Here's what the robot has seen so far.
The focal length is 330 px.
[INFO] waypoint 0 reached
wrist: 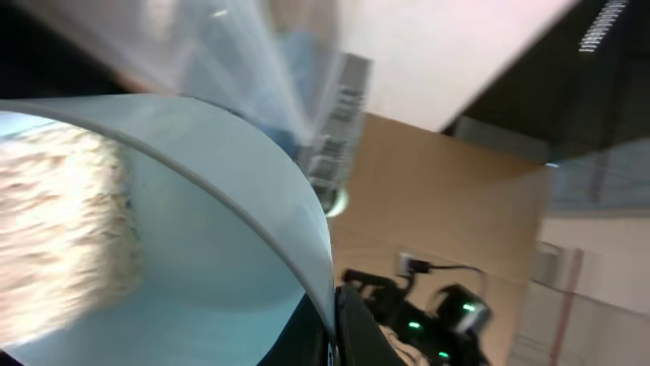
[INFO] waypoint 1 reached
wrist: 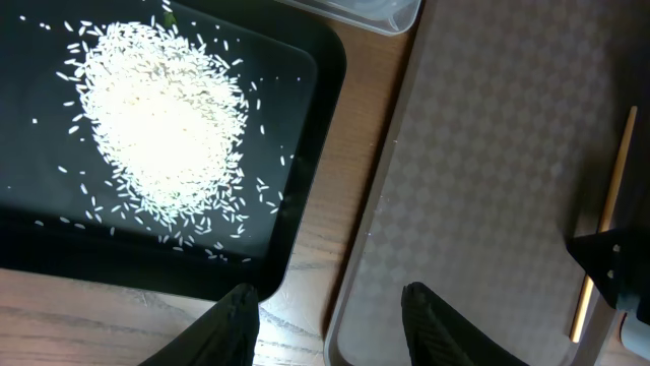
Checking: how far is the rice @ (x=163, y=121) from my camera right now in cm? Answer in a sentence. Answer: Looking through the camera, the rice @ (x=163, y=121) is about 22.0 cm away.
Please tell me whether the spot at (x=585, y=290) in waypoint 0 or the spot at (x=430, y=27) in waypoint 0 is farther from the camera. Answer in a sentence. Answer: Of the spot at (x=585, y=290) in waypoint 0 and the spot at (x=430, y=27) in waypoint 0, the one farther from the camera is the spot at (x=585, y=290) in waypoint 0.
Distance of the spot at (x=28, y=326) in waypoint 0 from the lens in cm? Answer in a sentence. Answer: The spot at (x=28, y=326) in waypoint 0 appears at a camera distance of 12.2 cm.
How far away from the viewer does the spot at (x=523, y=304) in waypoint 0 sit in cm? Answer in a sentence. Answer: The camera is separated from the spot at (x=523, y=304) in waypoint 0 by 106.6 cm.
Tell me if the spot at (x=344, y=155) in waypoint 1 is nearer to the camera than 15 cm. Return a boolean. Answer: False
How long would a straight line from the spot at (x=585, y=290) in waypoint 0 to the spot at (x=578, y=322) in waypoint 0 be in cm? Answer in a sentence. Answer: The direct distance between the spot at (x=585, y=290) in waypoint 0 and the spot at (x=578, y=322) in waypoint 0 works out to 30.1 cm.
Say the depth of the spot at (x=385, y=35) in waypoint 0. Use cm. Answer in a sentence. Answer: The spot at (x=385, y=35) in waypoint 0 sits 68.7 cm from the camera.
